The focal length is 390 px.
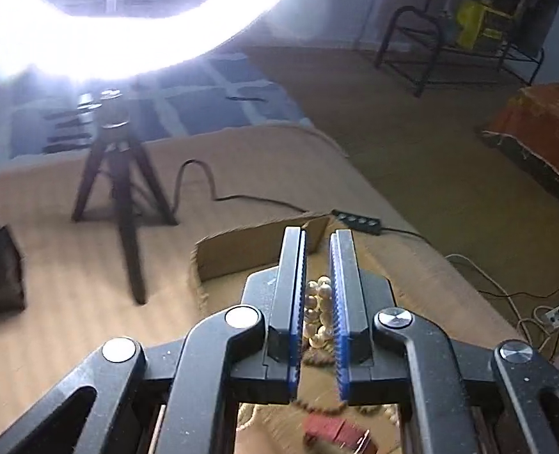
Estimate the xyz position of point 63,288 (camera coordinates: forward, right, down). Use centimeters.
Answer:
(35.5, -21.7, 7.2)

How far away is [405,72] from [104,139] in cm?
195.8

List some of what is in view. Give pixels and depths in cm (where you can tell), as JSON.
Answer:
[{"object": "pearl necklace", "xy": [314, 305]}, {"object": "box", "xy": [236, 249], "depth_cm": 39.5}]

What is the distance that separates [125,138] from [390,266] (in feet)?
1.115

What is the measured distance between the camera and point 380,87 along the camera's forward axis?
170.8cm

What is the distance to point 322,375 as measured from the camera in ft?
1.165

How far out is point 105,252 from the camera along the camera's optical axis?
0.400 metres

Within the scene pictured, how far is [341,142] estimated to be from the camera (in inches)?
51.42

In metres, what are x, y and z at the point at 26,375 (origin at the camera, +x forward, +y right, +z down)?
(0.281, -0.223, 0.145)

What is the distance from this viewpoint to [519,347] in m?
0.068

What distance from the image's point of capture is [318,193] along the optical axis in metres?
0.553

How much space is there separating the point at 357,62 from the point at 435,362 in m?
2.032

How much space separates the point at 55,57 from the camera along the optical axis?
0.226 m

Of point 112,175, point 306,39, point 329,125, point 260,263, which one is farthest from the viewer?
point 306,39

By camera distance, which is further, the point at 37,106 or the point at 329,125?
the point at 329,125

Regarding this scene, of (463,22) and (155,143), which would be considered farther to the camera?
(463,22)

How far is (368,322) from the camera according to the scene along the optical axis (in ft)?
0.275

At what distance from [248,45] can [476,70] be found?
1705 mm
